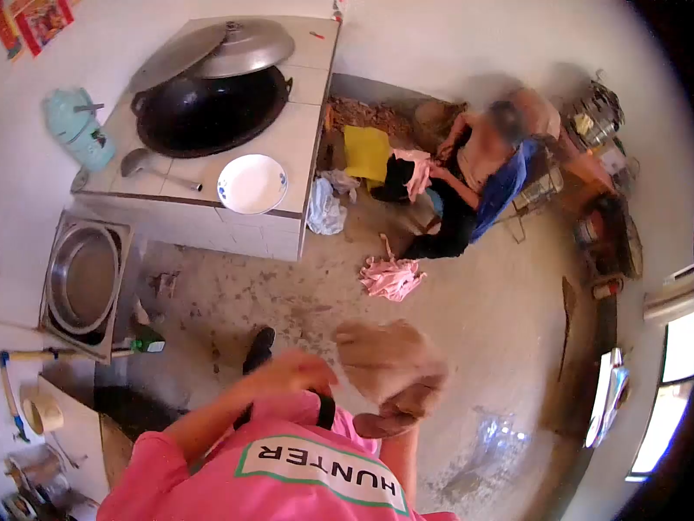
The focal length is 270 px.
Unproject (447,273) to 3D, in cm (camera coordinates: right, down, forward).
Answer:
(59.5, 8.2, 150.0)

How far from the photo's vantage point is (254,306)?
122.9 centimetres

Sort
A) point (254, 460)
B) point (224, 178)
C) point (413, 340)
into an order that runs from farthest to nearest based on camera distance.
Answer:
point (224, 178) > point (413, 340) > point (254, 460)

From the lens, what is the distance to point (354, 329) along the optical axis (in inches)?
14.49

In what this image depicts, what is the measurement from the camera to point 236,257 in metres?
1.248

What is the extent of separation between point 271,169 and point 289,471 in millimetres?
694

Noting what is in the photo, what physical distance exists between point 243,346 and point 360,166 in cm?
118.2

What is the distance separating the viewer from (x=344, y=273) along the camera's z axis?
1.338 metres

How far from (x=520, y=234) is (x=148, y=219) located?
221.3 centimetres

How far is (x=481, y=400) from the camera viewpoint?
4.184ft

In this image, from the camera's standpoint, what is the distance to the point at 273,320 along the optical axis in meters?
1.220

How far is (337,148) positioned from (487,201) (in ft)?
2.961

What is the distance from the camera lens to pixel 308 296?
4.202 ft

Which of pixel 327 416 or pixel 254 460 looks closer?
pixel 254 460

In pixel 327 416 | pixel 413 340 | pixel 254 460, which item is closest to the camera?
pixel 254 460

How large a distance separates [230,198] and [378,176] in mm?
1056

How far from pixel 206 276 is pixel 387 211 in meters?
1.041

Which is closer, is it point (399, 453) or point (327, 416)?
point (399, 453)

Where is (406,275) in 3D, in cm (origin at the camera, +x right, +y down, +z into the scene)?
(30.7, 7.8, 135.8)

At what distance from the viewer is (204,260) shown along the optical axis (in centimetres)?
119.5

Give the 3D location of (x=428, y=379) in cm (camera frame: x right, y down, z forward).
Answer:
(11.6, 16.1, 32.6)

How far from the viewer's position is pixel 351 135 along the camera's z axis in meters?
1.516
